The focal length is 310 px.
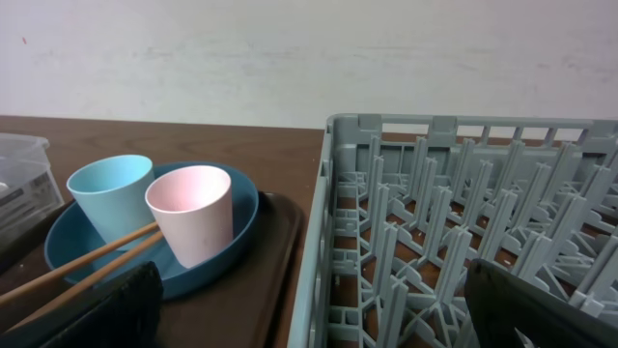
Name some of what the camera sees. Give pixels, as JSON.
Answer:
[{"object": "plate", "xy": [241, 217]}, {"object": "rack", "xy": [463, 193]}]

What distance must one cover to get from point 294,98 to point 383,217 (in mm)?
345

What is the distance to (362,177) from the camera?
0.419 metres

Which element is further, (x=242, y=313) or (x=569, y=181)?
(x=569, y=181)

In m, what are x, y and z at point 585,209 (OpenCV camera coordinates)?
(0.316, 0.041, 0.351)

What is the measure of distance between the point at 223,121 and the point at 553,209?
54.8cm

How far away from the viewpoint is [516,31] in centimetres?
46.5

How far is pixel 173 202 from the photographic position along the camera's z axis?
0.993ft

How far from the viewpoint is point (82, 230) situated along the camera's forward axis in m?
0.323

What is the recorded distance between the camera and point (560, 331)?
6.2cm

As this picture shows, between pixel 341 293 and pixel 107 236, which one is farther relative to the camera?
pixel 107 236

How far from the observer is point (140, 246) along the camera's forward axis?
10.97 inches

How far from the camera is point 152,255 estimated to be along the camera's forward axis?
1.061 feet

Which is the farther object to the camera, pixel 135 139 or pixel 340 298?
pixel 135 139

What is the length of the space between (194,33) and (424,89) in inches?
16.17

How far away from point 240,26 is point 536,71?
48.3 centimetres

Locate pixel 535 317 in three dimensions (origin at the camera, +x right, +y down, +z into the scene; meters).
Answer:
(0.050, 0.032, 0.068)

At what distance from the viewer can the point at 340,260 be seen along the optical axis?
304 mm
